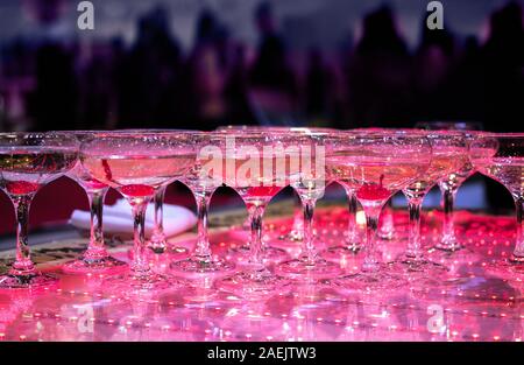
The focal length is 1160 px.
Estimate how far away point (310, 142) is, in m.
0.998
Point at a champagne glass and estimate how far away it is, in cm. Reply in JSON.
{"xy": [256, 190], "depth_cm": 103.7}
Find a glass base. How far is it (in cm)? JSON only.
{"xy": [254, 285], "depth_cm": 100.4}
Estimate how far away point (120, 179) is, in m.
1.001
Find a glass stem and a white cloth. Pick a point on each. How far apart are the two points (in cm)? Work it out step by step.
Glass stem: at (22, 236), depth ≈ 104.4 cm
White cloth: at (125, 219), depth ≈ 128.7 cm
Offset in the image plane ≈ 6.4 cm
Depth offset = 128.7 − 104.4 = 24.3 cm
Distance = √(offset in the image plane² + depth offset²) = √(6.4² + 24.3²) = 25.1 cm
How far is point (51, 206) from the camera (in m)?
1.869
